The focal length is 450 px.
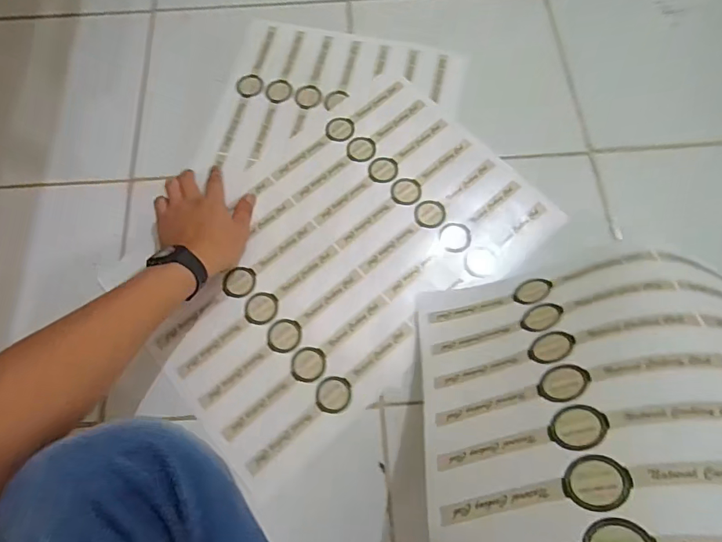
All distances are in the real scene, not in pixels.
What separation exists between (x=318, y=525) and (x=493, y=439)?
20.4cm

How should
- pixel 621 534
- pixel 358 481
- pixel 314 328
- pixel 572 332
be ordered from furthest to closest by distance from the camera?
pixel 314 328 → pixel 358 481 → pixel 572 332 → pixel 621 534

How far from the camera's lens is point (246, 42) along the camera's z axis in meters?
0.654

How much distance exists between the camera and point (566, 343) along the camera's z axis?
0.396 metres

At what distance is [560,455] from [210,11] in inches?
28.81

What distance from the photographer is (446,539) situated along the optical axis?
1.065 ft

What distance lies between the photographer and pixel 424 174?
0.580m

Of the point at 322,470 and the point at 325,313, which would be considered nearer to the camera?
the point at 322,470

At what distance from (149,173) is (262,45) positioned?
25.3 centimetres

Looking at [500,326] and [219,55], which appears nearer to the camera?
[500,326]

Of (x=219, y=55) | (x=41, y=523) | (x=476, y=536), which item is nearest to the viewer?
(x=41, y=523)

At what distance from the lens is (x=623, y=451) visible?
30.4 cm

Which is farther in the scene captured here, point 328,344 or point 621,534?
point 328,344

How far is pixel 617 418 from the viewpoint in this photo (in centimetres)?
32.1

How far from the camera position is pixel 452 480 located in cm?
35.7

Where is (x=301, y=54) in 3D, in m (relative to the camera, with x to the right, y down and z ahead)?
(-0.087, -0.316, 0.651)

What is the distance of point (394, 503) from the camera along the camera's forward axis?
450 mm

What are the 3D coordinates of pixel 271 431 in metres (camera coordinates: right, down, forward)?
(-0.095, 0.170, 0.471)

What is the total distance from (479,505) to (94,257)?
1.615 feet

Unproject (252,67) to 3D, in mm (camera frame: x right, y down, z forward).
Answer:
(-157, -295, 643)

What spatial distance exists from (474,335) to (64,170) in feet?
1.821

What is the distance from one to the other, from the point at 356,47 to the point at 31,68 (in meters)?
0.472

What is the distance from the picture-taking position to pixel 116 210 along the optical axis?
55.8cm
